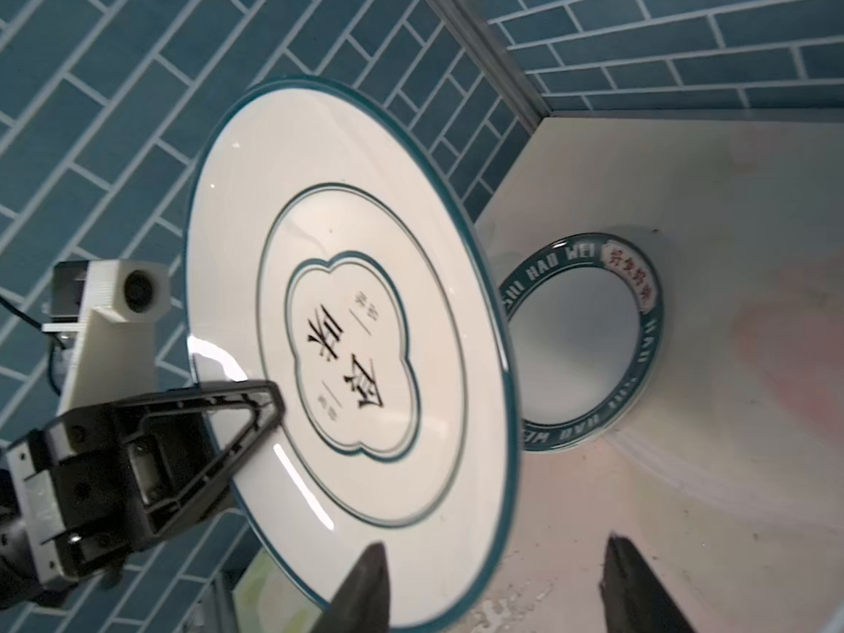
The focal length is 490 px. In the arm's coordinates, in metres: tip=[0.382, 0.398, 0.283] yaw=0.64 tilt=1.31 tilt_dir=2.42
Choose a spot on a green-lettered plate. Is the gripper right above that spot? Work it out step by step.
Green-lettered plate: pixel (580, 340)
Where the gripper would land: below the image
Error right in the image ≈ -0.087 m
Error up in the image ≈ 0.253 m
Image right, in the arm's axes = (cos(yaw), sin(yaw)) = (cos(0.64), sin(0.64)) = (0.802, 0.597)
Image up, in the arm's axes = (-sin(yaw), cos(yaw)) = (-0.597, 0.802)
Move = error right * image right + error up * image up = -0.087 * (0.802, 0.597) + 0.253 * (-0.597, 0.802) = (-0.221, 0.151) m
Target = tip + move = (0.382, 0.398) + (-0.221, 0.151) = (0.161, 0.549) m
Distance to move = sqrt((-0.221)^2 + 0.151^2) = 0.268 m
Lined up (within 0.02 m)? 0.268 >= 0.02, so no
